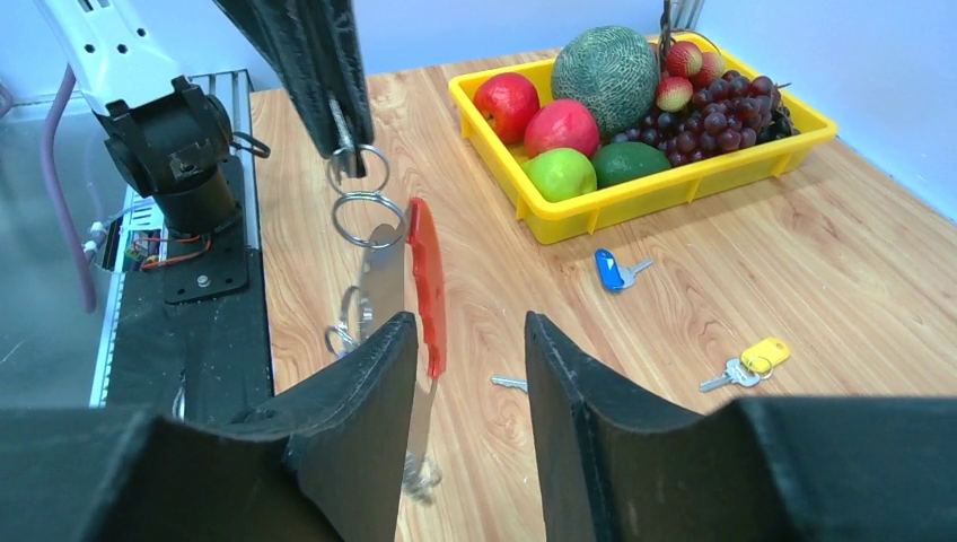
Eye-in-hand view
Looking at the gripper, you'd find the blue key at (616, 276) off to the right in this shot.
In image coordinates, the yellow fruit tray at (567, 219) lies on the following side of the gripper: right.
